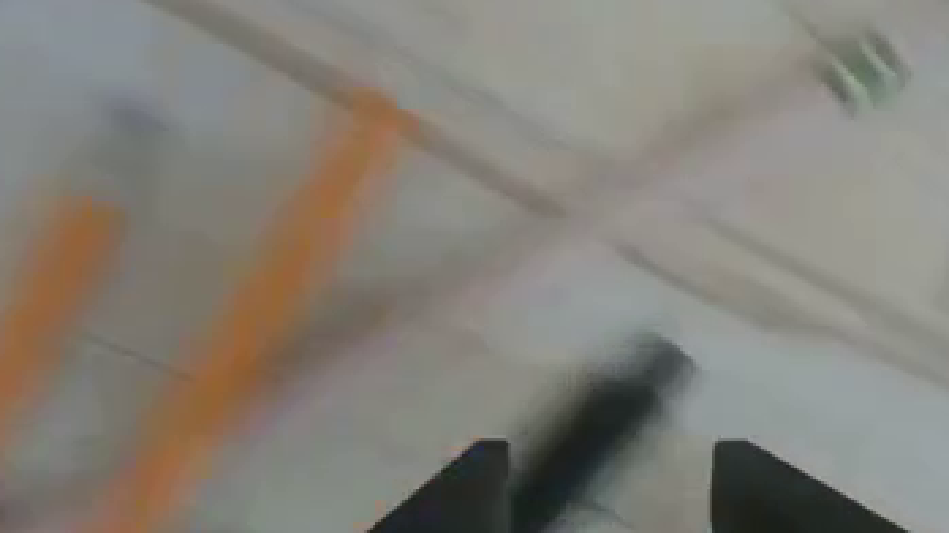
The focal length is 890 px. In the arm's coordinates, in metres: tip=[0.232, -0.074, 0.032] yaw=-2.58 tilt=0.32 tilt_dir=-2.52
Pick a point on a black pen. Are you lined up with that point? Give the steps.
Black pen: pixel (583, 444)
Going straight down, the gripper lands at: (505, 337)
Offset right in the picture ≈ 0.014 m
Offset up in the picture ≈ -0.022 m
Picture right, in the arm's axes = (cos(yaw), sin(yaw)) = (cos(-2.58), sin(-2.58)) = (-0.846, -0.533)
Picture up, in the arm's axes = (-sin(yaw), cos(yaw)) = (0.533, -0.846)
Move = offset right * picture right + offset up * picture up = 0.014 * (-0.846, -0.533) + (-0.022) * (0.533, -0.846) = (-0.024, 0.011) m
Goal = tip + move = (0.232, -0.074) + (-0.024, 0.011) = (0.208, -0.063) m
Length of the move = sqrt((-0.024)^2 + 0.011^2) = 0.026 m
Lined up (within 0.02 m)? 0.026 >= 0.02, so no
